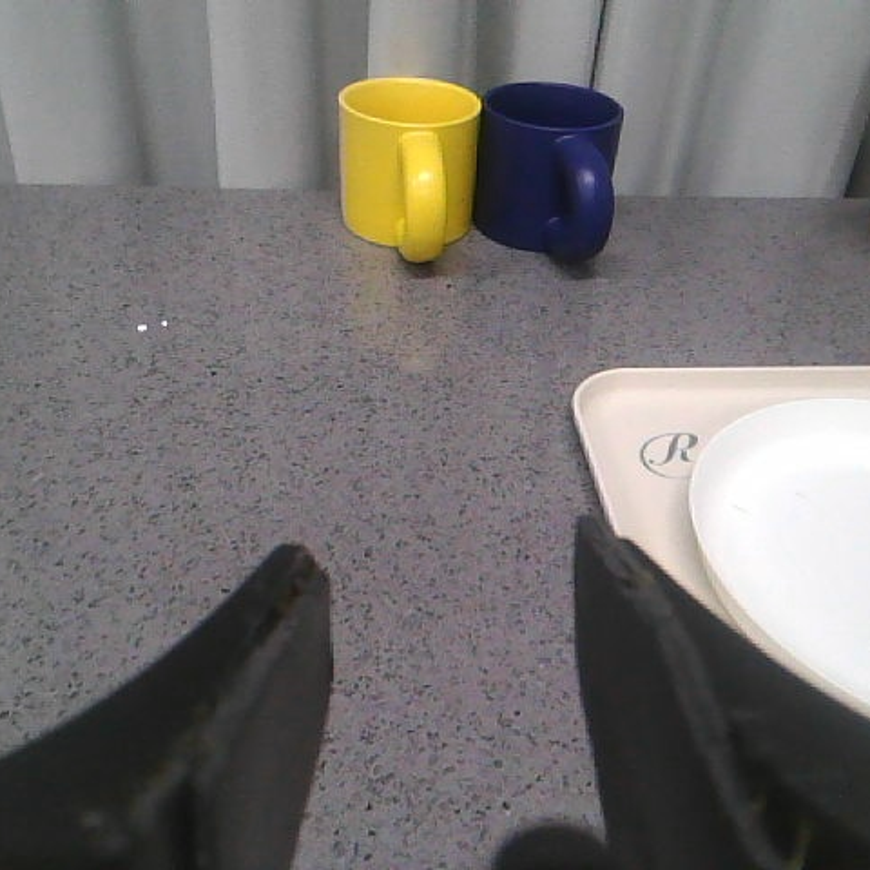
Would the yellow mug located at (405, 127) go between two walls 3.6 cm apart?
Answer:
No
